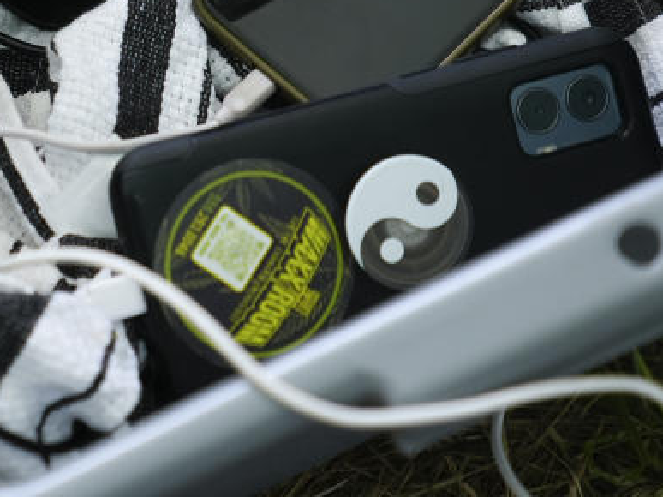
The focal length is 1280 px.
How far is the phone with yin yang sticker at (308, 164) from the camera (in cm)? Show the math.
Endpoints: (124, 254), (650, 108)
Actual size ≈ 22.2 cm
Size in pixels = sqrt((650 - 124)^2 + (254 - 108)^2) = 546 px
Depth = focal length * actual size / size in pixels = 1280 * 22.2 / 546 = 52.0 cm
